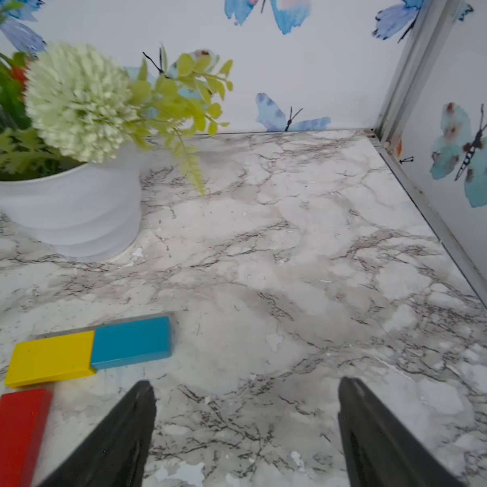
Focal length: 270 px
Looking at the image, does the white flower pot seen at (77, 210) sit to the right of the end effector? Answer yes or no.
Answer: No.
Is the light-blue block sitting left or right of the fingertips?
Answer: Left.
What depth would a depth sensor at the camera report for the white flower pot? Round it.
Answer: About 21 cm.
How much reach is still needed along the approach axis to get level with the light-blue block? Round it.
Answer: About 10 cm.
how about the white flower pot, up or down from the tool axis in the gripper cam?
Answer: Up.
